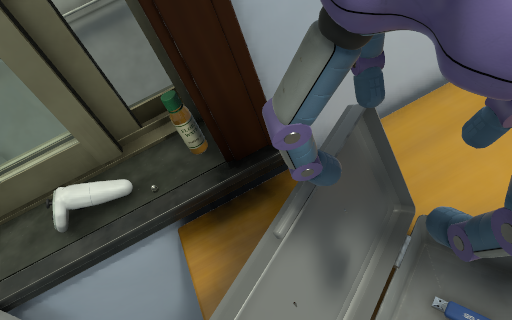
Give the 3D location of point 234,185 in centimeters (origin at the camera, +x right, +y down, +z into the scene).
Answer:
(-3.3, 3.9, 54.0)

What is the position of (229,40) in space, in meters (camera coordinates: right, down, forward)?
(-0.031, -0.140, 0.418)

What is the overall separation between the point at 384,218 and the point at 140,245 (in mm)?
396

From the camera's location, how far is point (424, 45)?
564 millimetres

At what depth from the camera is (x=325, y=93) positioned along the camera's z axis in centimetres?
15.8

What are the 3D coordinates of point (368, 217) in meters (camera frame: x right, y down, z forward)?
(0.123, 0.063, 0.389)

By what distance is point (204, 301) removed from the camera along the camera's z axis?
0.480m

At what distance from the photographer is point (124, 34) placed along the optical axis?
1.082 meters

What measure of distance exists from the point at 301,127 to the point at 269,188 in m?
0.404

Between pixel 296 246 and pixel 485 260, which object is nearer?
pixel 296 246

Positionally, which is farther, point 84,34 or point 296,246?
point 84,34

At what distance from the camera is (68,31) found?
20.09 inches

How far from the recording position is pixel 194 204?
1.732 ft

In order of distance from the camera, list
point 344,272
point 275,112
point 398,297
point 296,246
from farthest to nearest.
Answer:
point 398,297
point 344,272
point 296,246
point 275,112

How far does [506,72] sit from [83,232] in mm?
571

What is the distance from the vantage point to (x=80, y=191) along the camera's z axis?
52.9 cm

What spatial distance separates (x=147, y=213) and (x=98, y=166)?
169 mm

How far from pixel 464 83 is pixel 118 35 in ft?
3.734

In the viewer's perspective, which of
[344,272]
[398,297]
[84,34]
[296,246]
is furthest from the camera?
[84,34]

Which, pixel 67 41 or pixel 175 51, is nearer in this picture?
pixel 175 51

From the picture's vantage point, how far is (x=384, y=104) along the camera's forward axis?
612 mm

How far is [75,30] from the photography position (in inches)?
40.40

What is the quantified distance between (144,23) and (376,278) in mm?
447
